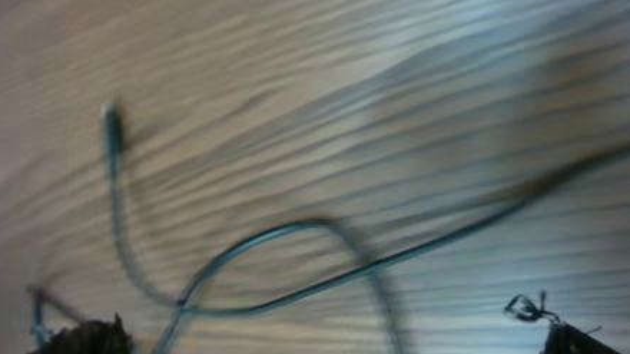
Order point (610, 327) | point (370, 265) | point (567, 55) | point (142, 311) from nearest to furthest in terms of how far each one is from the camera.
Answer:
point (567, 55) < point (610, 327) < point (370, 265) < point (142, 311)

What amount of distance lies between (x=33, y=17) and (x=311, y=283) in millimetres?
217

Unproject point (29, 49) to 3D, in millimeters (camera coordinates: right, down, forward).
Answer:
(-167, -75, 279)

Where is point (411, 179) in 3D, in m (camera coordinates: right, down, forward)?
(0.042, 0.001, 0.198)

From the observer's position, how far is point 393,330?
0.226 m

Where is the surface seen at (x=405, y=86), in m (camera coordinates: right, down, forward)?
(0.037, -0.037, 0.188)

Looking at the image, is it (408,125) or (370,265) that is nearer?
(408,125)

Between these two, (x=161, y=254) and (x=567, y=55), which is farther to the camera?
(x=161, y=254)

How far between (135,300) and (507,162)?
24.4cm

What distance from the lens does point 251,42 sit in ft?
0.698

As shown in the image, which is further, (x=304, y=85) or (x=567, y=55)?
(x=304, y=85)

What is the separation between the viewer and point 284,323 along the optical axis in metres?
0.254

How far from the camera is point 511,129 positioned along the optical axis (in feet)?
0.573

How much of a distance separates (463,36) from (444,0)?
1.5cm

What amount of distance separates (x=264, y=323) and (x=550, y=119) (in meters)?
0.180

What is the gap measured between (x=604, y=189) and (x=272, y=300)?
0.168 m

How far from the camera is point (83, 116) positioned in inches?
10.83

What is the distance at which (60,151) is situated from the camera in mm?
293

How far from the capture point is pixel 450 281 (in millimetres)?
204

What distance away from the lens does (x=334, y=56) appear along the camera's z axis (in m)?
0.197

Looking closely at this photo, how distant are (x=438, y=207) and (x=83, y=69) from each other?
207 millimetres

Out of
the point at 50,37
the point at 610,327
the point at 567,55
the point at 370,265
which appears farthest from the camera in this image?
the point at 50,37

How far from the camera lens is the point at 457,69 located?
0.177m
